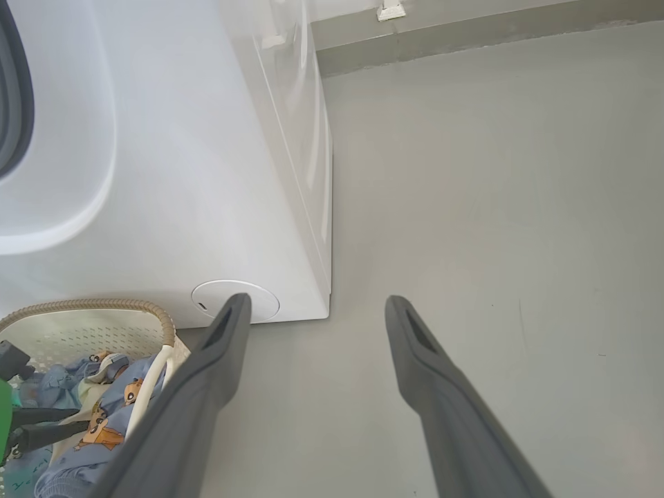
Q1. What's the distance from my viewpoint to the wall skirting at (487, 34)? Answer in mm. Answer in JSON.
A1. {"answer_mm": 832}

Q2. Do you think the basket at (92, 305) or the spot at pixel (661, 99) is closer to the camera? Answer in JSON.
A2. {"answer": "basket at (92, 305)"}

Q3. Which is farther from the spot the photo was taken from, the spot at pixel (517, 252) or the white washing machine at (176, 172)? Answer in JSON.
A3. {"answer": "spot at pixel (517, 252)"}

